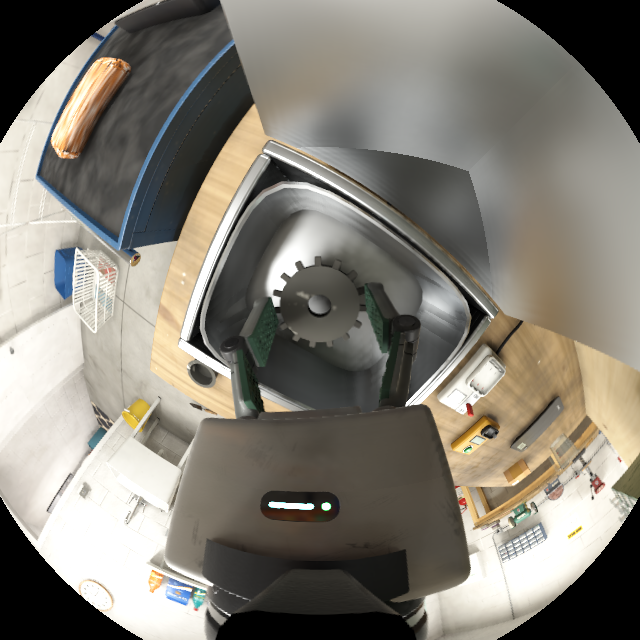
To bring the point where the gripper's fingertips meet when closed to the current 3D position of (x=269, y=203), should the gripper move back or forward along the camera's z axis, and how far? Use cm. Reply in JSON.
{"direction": "back", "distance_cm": 3.6}

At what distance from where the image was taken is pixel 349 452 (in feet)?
0.16

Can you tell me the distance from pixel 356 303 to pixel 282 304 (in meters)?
0.06

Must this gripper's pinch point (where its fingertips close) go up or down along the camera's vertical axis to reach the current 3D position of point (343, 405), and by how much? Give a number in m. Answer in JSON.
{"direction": "down", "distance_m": 0.084}

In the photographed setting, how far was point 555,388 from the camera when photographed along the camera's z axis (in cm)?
34.4

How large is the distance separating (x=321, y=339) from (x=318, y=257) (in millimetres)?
63

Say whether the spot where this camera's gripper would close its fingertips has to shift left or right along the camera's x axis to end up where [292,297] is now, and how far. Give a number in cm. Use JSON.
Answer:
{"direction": "left", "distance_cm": 2.0}

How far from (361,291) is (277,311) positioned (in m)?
0.07

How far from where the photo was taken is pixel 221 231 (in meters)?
0.12

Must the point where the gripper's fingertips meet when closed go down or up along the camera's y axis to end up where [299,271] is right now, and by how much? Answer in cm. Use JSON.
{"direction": "up", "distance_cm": 2.7}

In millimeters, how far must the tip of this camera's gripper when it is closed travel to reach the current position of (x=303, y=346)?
78

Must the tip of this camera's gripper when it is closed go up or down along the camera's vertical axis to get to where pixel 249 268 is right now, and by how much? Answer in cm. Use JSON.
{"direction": "up", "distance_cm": 3.7}

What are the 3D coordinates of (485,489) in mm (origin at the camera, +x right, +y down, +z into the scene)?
(2366, 2423, 1827)

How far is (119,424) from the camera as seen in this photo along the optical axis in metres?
1.43

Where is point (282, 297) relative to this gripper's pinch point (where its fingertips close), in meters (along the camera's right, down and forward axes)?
(-0.027, -0.009, 0.003)

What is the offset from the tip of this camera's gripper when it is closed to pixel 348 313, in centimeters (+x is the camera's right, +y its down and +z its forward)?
(2.2, 0.2, 0.5)

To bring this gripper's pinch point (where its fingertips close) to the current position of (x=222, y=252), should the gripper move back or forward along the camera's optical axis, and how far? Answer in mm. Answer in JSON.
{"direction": "back", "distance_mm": 32}

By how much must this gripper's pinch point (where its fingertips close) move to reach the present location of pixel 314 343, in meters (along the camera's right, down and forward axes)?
(-0.004, 0.026, 0.018)

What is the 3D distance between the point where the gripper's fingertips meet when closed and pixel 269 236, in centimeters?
7.9

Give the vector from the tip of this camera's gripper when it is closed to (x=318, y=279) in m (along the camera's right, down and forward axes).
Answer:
(-0.001, -0.021, -0.004)
